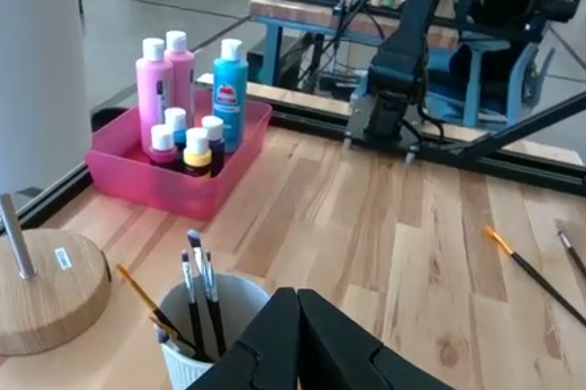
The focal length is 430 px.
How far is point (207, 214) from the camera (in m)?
0.54
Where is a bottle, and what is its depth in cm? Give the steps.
Pixel: (229, 66)
Edge pixels: (227, 151), (232, 40)
Size in the image = √((232 − 227)² + (151 − 40)²) = 111 px
Physical size ≈ 15.6 cm
Distance = focal length × physical size ÷ size in the image = 430 × 15.6 ÷ 111 = 60.4 cm
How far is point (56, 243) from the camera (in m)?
0.44
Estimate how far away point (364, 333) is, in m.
0.08
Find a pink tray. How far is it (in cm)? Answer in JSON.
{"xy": [128, 179], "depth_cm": 53.5}
